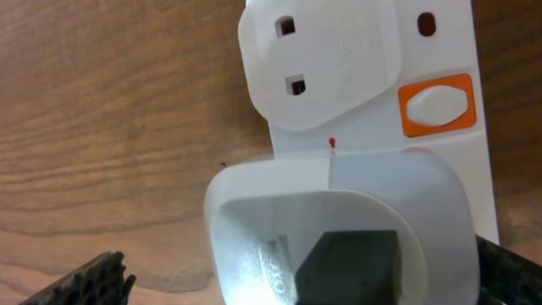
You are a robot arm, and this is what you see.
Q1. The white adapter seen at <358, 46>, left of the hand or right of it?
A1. right

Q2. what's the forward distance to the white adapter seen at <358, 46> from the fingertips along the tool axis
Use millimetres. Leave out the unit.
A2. 25

